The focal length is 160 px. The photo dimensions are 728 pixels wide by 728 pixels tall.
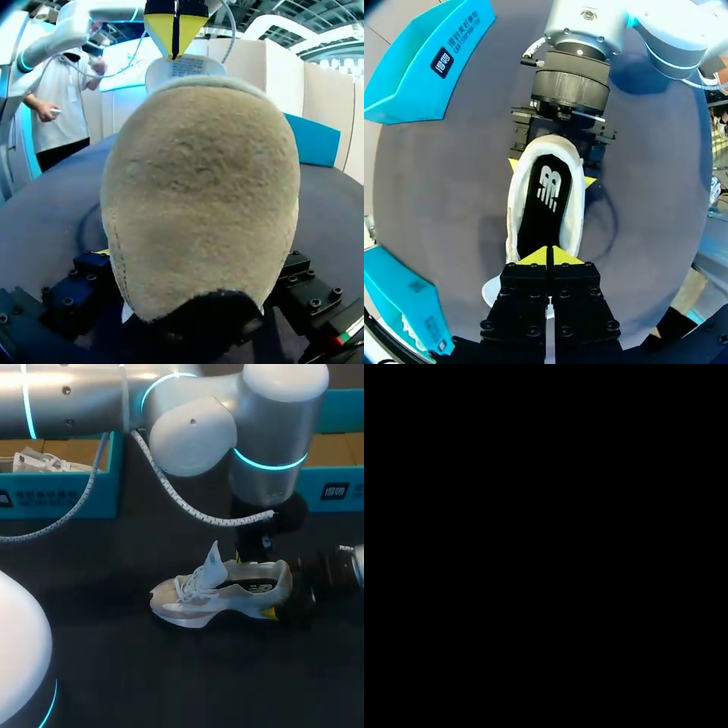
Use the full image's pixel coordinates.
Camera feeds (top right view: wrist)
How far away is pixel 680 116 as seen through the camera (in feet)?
0.791

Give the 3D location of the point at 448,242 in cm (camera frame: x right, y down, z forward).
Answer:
(-20.3, 12.3, 27.1)

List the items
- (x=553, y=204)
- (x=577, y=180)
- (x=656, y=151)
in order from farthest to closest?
(x=656, y=151), (x=553, y=204), (x=577, y=180)

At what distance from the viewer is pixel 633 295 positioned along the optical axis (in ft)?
0.817

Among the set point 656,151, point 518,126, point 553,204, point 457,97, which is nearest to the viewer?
point 518,126

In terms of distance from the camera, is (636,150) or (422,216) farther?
(422,216)

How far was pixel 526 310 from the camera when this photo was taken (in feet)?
0.175

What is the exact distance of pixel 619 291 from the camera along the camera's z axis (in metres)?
0.251

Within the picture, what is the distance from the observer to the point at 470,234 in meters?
0.268

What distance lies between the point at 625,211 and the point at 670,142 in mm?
173

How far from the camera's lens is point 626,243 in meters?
0.251

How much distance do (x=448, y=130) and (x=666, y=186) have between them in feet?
1.461

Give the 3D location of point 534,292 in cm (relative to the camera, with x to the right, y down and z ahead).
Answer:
(-0.6, 5.5, 6.6)

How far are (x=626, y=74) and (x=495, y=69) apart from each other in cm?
27.4

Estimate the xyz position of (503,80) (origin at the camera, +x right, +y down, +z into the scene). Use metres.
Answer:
(-0.086, -0.202, 0.264)

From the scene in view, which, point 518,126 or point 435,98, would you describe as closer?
point 518,126

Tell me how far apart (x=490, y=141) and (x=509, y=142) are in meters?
0.035

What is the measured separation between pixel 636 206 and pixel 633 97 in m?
0.211

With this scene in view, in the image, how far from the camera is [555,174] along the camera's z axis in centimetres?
21.6

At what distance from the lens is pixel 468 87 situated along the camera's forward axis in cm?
26.8

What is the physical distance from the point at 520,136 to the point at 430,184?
0.230 meters

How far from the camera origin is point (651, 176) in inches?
9.77

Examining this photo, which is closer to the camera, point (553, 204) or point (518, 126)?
point (518, 126)
